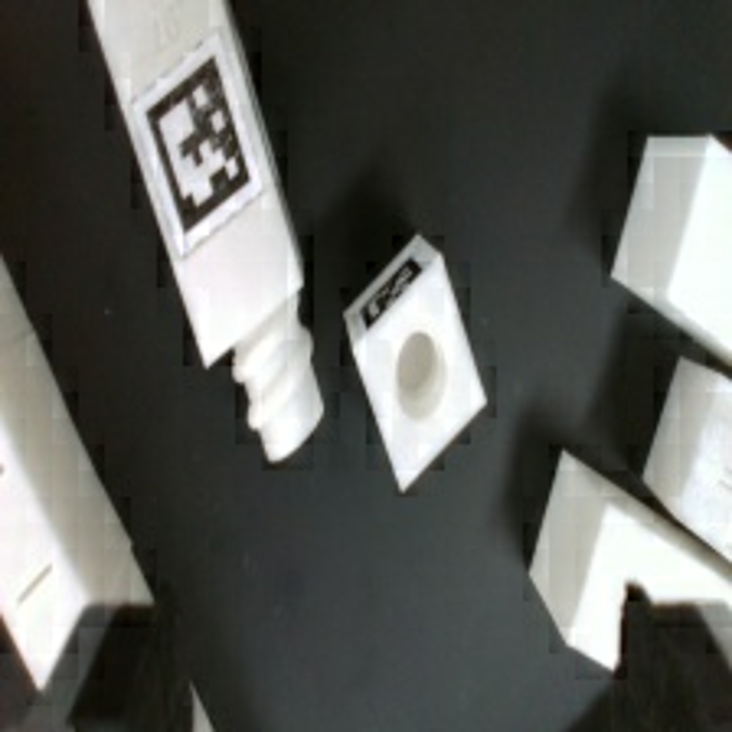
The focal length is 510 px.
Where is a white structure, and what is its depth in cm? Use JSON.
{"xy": [674, 253], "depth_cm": 16.6}
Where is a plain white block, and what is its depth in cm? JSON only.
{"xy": [596, 540], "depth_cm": 17.0}
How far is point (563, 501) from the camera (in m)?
0.187
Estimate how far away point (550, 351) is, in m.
0.192
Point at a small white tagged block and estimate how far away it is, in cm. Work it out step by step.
Pixel: (410, 348)
Edge pixels: (365, 377), (468, 345)
Size in pixels = sqrt((468 - 365)^2 + (377 - 345)^2) = 108 px
Real size: about 3.1 cm
Distance = focal length * real size / size in pixels = 510 * 3.1 / 108 = 14.6 cm
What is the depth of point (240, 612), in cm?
18.9
